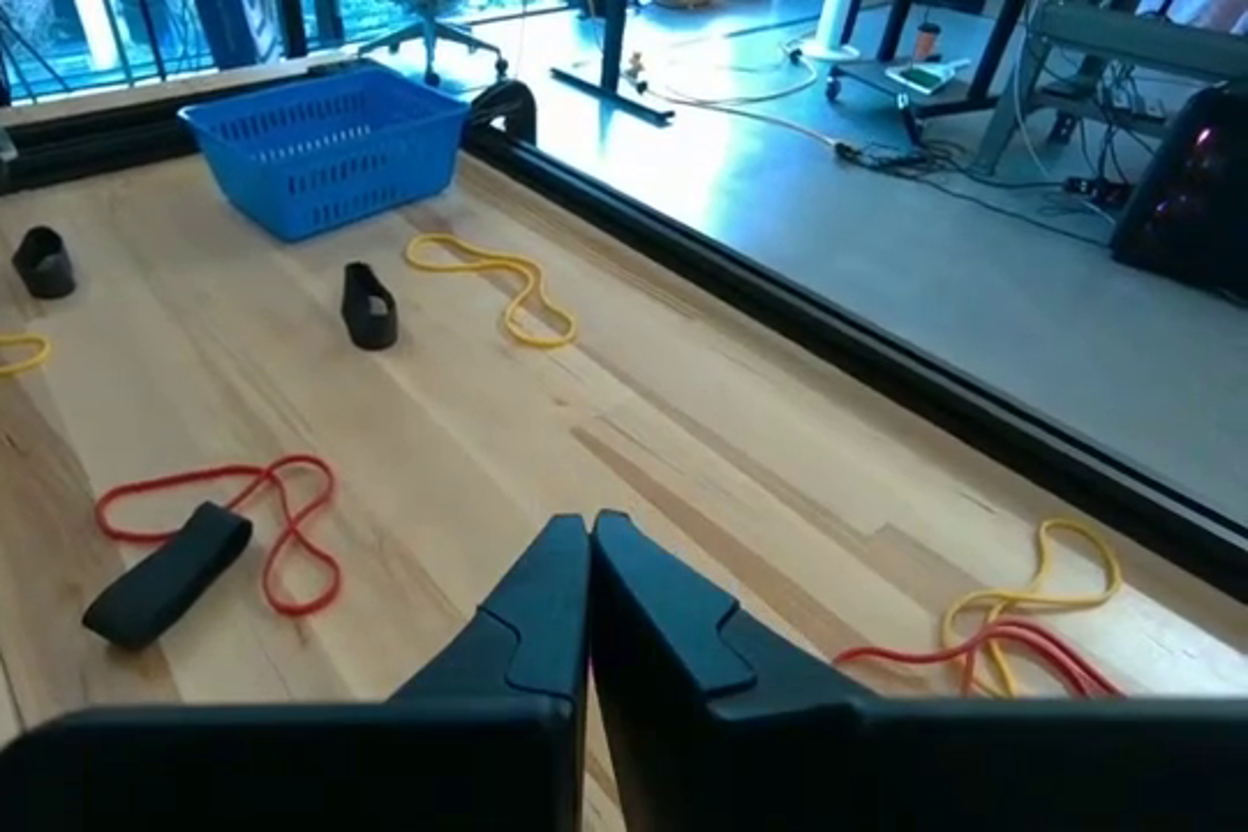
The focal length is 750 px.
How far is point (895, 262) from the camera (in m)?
2.16
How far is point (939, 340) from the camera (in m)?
1.85
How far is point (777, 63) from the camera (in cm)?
359.8
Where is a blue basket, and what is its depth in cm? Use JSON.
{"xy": [331, 149], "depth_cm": 43.2}
